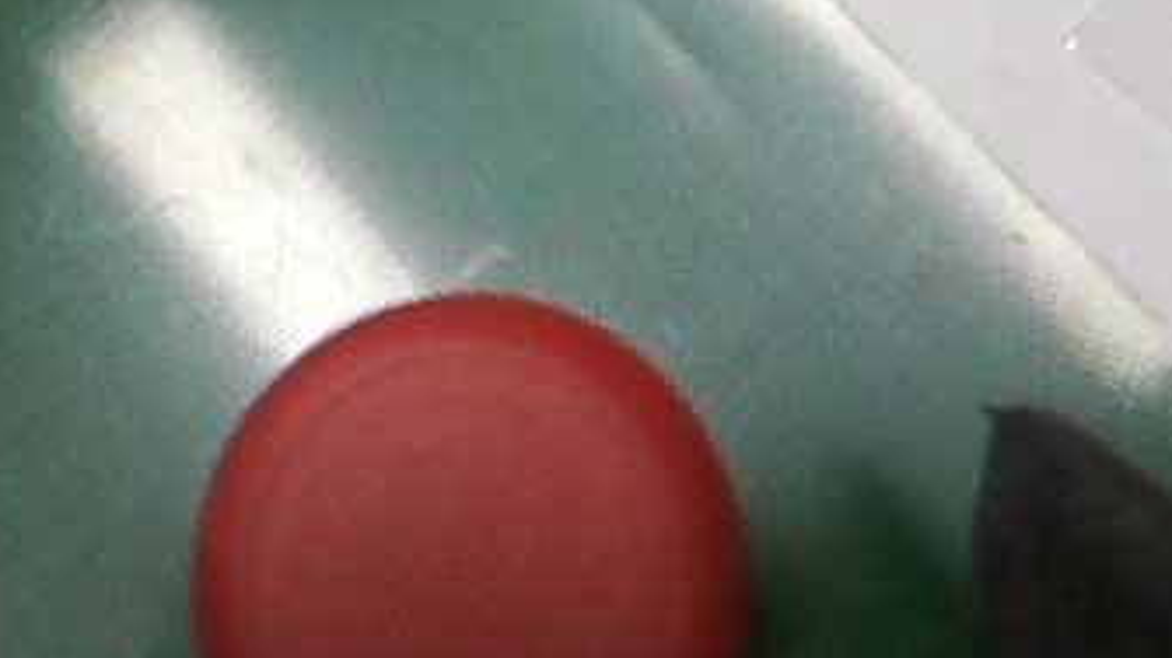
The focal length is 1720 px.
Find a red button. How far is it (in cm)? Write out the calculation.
Pixel: (474, 561)
Edges: (197, 631), (744, 553)
Size in the image = √((744 − 197)² + (631 − 553)²) = 553 px
Actual size ≈ 4.1 cm
Depth = focal length × actual size ÷ size in the image = 1720 × 4.1 ÷ 553 = 12.8 cm
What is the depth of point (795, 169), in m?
0.20
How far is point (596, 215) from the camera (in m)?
0.20
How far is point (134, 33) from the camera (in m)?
0.21
